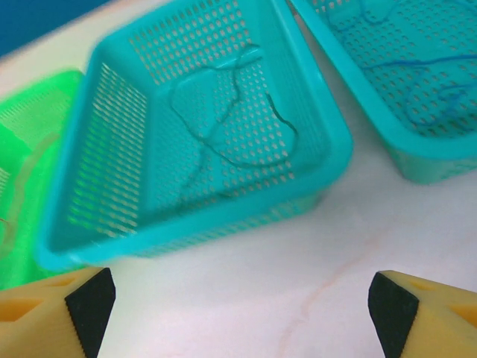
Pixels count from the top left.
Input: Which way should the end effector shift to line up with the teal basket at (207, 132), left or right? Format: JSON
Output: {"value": "left"}
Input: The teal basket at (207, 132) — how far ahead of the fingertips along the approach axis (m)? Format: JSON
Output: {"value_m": 0.300}
